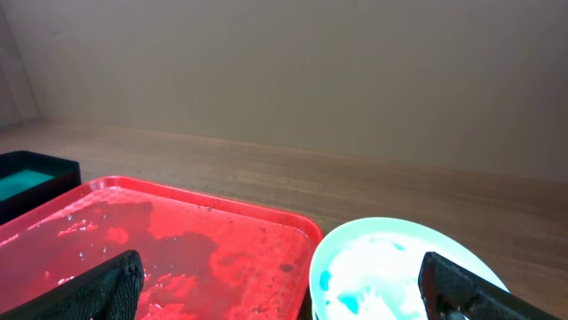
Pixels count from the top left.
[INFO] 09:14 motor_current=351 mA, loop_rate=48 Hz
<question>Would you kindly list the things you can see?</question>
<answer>A red tray, a round white plate or shallow bowl, part of a dark container and two dark gripper fingers are on or above a brown surface, with a plain wall behind.</answer>
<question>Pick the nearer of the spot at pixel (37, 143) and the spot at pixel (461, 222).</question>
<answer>The spot at pixel (461, 222).</answer>
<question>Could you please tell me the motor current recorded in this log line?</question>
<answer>351 mA</answer>
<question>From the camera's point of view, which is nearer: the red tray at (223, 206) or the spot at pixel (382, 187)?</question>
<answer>The red tray at (223, 206).</answer>
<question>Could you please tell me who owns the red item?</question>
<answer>I can't tell from the photo.</answer>
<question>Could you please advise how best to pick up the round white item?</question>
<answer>Grip it gently by its rim.</answer>
